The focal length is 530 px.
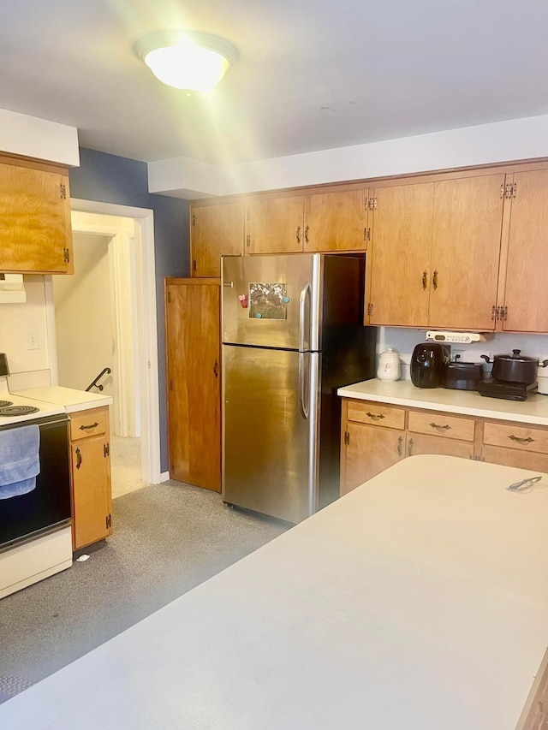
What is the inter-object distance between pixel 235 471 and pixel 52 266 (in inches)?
67.2

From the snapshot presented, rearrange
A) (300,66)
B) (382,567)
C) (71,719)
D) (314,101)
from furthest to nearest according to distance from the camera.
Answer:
(314,101), (300,66), (382,567), (71,719)

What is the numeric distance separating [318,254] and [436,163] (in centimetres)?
82

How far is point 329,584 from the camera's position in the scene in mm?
1071

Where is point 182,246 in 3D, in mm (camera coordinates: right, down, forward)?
(-711, -921, 4129)

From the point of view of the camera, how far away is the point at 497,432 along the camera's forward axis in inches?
107

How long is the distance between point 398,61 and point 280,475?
2.31 m

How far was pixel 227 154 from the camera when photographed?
3521 mm

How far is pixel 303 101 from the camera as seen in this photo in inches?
96.8

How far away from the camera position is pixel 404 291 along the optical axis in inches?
127

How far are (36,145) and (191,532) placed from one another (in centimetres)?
238

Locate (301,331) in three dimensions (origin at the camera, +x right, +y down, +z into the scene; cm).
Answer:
(16, -20, 310)

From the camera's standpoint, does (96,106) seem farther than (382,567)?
Yes

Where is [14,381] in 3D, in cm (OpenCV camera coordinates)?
(-155, 10, 315)

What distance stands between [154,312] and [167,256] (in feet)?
1.45

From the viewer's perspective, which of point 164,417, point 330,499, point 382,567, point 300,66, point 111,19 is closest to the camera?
point 382,567

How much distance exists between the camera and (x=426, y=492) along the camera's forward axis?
1547 millimetres

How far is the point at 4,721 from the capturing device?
73cm

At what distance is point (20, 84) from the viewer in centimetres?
231

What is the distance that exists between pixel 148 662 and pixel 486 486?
1.14 meters

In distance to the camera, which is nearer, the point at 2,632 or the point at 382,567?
the point at 382,567

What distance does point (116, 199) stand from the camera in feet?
11.7

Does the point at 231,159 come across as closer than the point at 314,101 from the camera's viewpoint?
No
